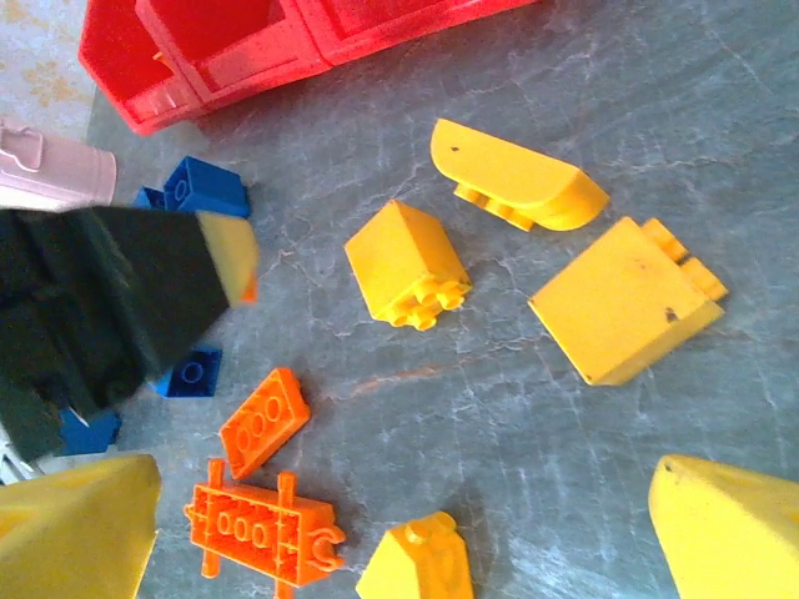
- how far away is the yellow block at (522, 186) from the camera in this shot
Give it in millimetres. No need to be exact. Leave out the unit.
= 159
- How wide is the yellow block at (522, 186) where the fingers would close on it (millimetres)? No need to be exact. Leave out the unit.
= 24
- Let me know the length of the yellow block at (522, 186). Give it in millimetres. No need to be exact. Leave out the unit.
= 64
